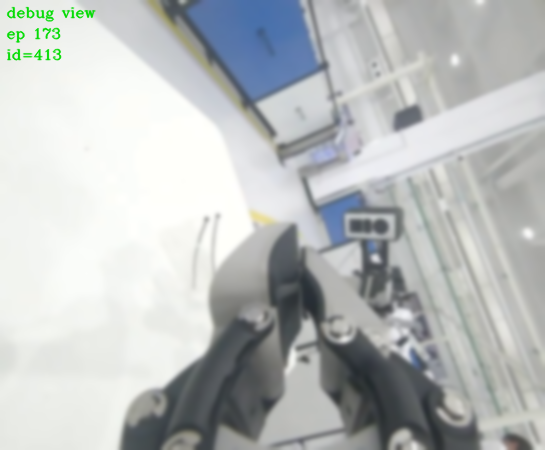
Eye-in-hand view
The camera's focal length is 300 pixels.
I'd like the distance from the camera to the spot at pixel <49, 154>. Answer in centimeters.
The spot at pixel <49, 154> sits about 29 centimeters away.
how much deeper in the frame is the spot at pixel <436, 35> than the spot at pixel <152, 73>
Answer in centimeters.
The spot at pixel <436, 35> sits 362 centimeters further back.
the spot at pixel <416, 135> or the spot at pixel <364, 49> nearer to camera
The nearer one is the spot at pixel <416, 135>.
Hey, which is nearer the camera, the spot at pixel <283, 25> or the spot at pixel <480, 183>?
That would be the spot at pixel <283, 25>.
